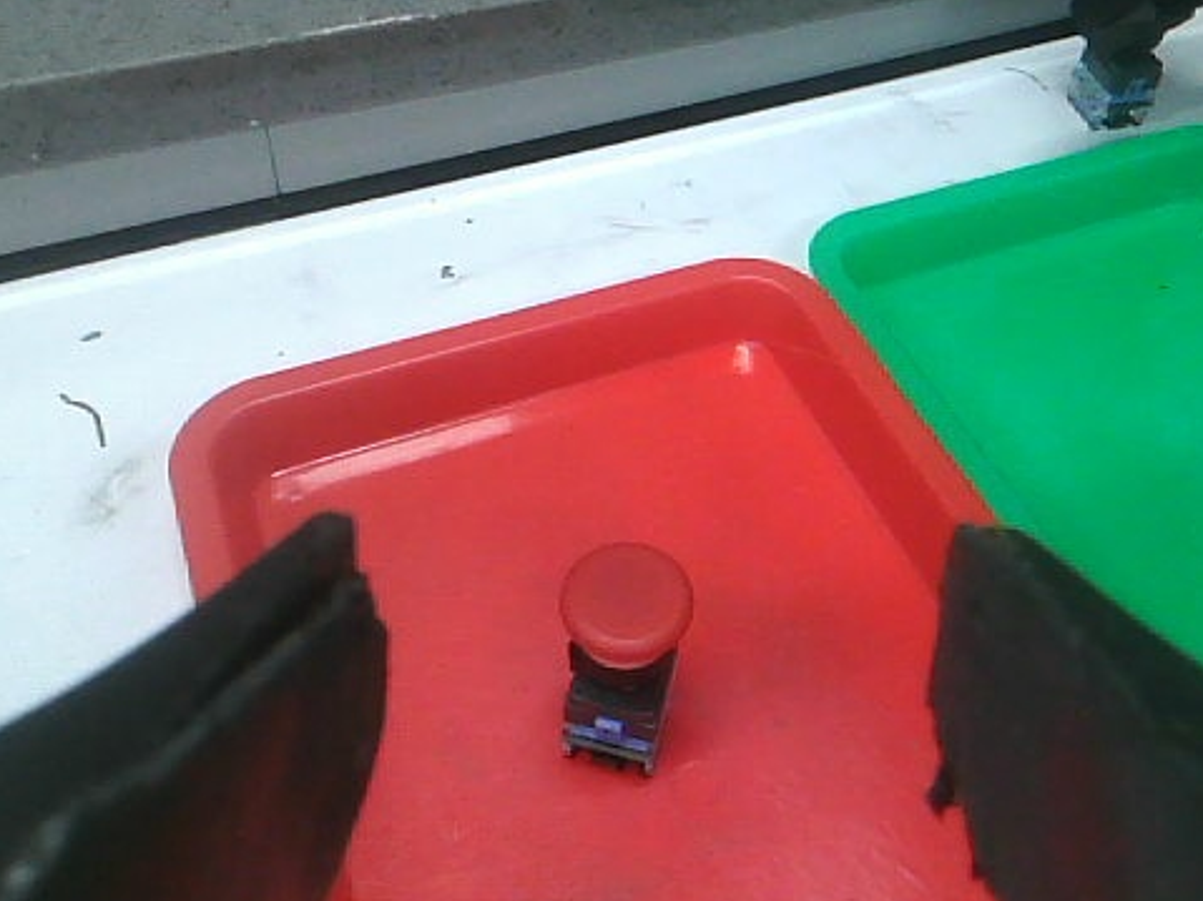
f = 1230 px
Query: Not the length, the width: how wide is the red button (meters)?
Result: 0.036 meters
Query: i need the depth for the red button
Use meters.
Result: 0.349 meters
